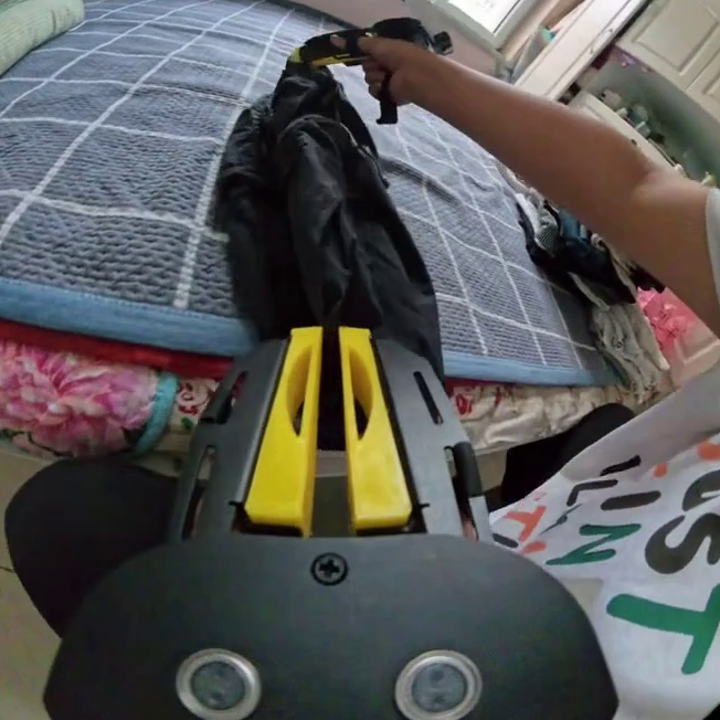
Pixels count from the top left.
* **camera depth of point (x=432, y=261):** 17 inches.
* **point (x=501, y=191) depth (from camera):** 31 inches.
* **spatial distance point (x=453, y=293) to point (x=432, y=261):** 2 inches.
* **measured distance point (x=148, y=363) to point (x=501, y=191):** 38 inches.
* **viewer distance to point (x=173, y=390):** 8 inches.
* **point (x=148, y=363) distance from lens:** 7 inches.
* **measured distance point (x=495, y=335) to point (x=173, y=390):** 16 inches.
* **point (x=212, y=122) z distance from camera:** 12 inches.
